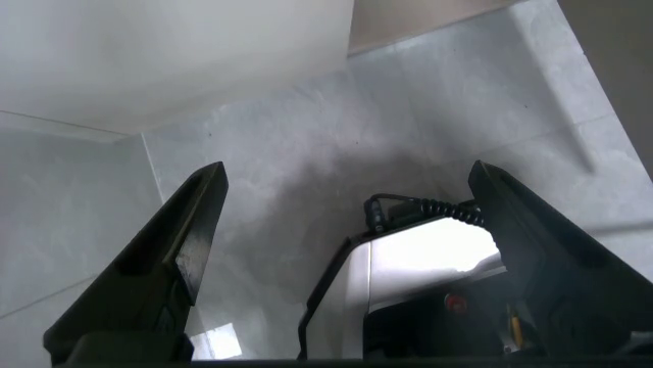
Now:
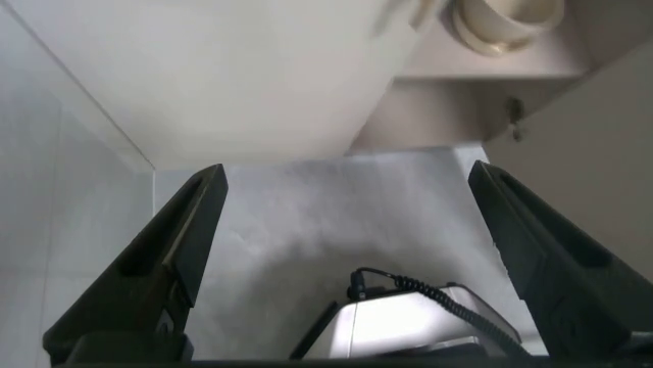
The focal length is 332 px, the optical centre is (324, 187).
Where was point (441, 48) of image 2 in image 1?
out of view
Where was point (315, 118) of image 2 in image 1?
[267, 30]
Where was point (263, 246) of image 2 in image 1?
[277, 187]
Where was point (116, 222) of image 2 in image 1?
[92, 209]
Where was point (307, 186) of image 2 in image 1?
[314, 105]
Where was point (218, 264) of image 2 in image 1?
[234, 214]
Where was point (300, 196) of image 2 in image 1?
[308, 120]
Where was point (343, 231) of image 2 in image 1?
[367, 152]
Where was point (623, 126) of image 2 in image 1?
out of view
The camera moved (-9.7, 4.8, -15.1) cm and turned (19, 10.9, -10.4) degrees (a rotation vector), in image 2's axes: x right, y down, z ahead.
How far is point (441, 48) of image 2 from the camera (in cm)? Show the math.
Match in image 1: out of view, so can't triangulate
Depth ≈ 52.3 cm
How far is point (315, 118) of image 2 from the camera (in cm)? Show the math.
Match in image 1: (267, 30)
Lens distortion: small
Corrected for the turn = (267, 30) rotated by (-19, -10.9, 10.4) degrees = (227, 134)
Disparity in x = 227 - 315 = -88 px
Pixels from centre = 227 - 324 = -97 px
Depth = (focal length * move right - pixels from centre * move ahead) / disparity = (332 * (-9.7) - (-97) * (-15.1)) / (-88) = (-3220.4 - 1464.7) / (-88) = -4685.1 / (-88) = 53.2 cm
